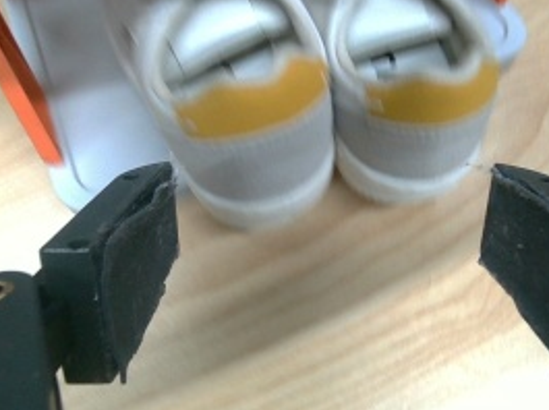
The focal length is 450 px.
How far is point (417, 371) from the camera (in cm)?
16.9
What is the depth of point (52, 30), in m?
0.224
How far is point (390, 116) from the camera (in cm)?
15.0
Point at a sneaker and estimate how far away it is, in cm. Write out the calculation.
Location: (411, 59)
Edges: (332, 74), (485, 37)
Size in the image = √((485 - 332)² + (74 - 37)²) = 157 px
Real size ≈ 5.4 cm
Distance from the camera = focal length · real size / size in the image = 450 · 5.4 / 157 = 15.5 cm
